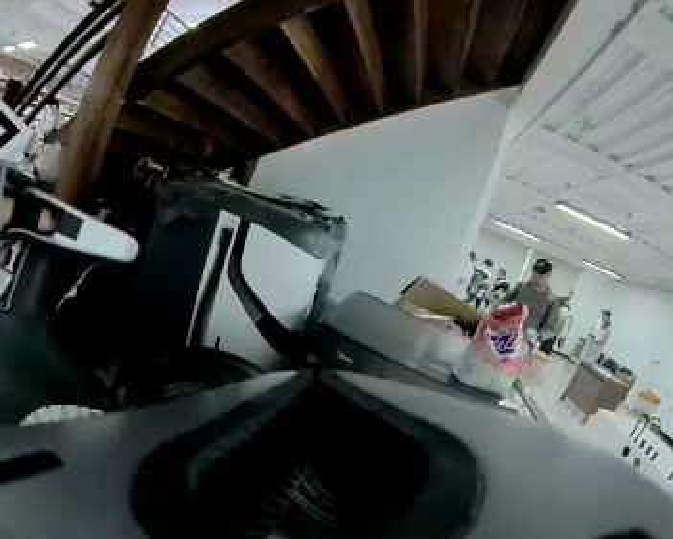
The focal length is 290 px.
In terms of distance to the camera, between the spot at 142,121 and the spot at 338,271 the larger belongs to the spot at 338,271.
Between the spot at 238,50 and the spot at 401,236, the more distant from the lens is the spot at 401,236.
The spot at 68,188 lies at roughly 1.01m from the camera.
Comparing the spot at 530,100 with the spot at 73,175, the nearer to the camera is the spot at 73,175.
